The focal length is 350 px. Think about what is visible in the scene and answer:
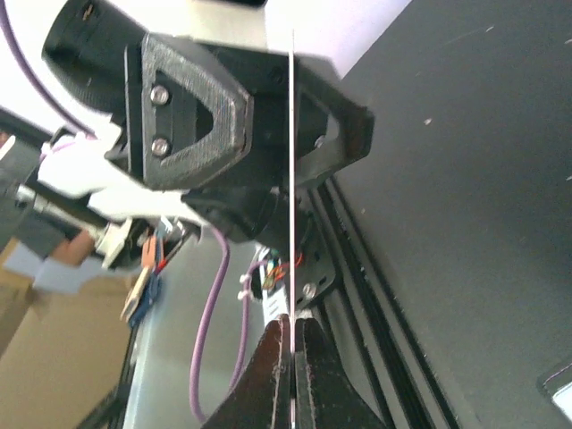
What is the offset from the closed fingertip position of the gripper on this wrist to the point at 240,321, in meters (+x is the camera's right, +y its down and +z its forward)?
(-0.058, 0.106, 0.366)

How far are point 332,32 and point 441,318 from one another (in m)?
0.516

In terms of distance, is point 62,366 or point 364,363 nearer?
point 364,363

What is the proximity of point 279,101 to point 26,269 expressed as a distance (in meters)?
3.684

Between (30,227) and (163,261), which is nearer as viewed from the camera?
(163,261)

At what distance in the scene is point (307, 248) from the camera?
0.400 meters

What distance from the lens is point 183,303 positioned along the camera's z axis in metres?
0.647

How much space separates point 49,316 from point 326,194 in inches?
127.22

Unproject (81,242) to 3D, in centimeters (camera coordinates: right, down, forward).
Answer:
(-75.2, 10.1, 130.2)

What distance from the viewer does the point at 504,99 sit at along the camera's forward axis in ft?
0.987

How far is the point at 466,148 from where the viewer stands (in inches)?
12.11

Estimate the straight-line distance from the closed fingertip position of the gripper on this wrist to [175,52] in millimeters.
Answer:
105

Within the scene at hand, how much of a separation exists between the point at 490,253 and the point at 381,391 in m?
0.129

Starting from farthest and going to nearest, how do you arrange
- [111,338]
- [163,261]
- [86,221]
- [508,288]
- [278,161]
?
[111,338] → [163,261] → [86,221] → [508,288] → [278,161]

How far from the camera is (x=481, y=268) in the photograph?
24.8 cm

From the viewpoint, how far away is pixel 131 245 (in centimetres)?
131.1

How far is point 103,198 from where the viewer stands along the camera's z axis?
451 millimetres

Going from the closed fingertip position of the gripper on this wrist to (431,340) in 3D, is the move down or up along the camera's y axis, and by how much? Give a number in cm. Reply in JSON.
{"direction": "down", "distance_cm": 5.7}

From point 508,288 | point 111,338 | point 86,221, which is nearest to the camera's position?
point 508,288

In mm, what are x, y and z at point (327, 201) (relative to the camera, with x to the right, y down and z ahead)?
(56, -18, 435)

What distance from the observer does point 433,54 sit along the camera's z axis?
1.353ft

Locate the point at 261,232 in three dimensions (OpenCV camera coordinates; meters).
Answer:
(-0.022, 0.018, 0.376)

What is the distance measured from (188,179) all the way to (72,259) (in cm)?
143.1

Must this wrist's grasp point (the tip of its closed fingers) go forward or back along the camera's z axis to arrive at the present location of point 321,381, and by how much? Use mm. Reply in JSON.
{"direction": "back", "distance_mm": 31}

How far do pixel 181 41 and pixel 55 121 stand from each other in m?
0.624

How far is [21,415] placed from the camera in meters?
2.348
